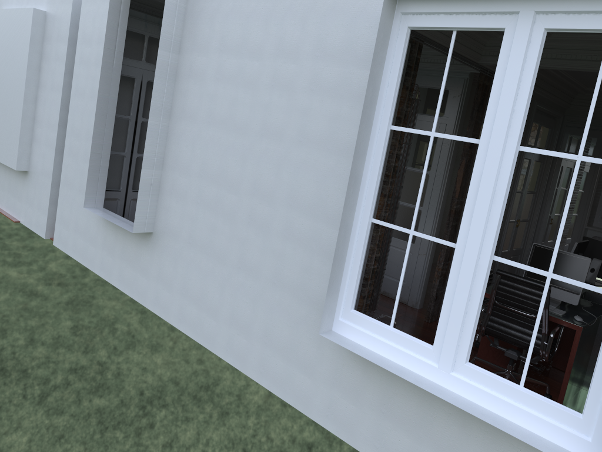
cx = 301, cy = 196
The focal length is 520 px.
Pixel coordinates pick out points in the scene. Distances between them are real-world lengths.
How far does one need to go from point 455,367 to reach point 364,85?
5.59 feet

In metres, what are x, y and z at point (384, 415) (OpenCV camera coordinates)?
(0.50, 1.29, 3.08)

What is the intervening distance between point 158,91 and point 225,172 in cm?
101

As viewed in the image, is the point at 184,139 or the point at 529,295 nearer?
the point at 529,295

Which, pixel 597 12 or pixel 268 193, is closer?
pixel 597 12

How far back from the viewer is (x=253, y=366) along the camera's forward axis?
3833 mm

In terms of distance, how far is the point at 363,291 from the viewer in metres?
4.75

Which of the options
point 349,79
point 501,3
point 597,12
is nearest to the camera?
point 597,12

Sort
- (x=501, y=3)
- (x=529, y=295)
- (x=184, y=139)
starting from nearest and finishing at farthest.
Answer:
(x=501, y=3), (x=529, y=295), (x=184, y=139)

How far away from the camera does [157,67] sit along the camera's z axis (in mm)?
4396

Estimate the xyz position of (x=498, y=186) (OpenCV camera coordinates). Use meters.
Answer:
(0.96, -0.05, 2.54)

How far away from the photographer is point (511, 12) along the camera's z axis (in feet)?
8.22

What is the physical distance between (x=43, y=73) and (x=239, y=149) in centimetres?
377

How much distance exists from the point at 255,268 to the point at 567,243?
765 centimetres

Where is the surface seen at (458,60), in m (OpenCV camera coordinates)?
(1.47, -1.27, 4.86)

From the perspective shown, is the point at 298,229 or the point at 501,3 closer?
the point at 501,3

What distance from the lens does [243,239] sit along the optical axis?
393 centimetres

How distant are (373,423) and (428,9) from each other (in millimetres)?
2405

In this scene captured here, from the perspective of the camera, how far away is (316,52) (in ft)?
11.4

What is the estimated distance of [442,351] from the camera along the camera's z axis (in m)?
2.70

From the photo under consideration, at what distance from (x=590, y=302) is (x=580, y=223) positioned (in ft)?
9.20

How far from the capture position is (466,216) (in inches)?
104

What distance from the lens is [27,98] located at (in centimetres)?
642
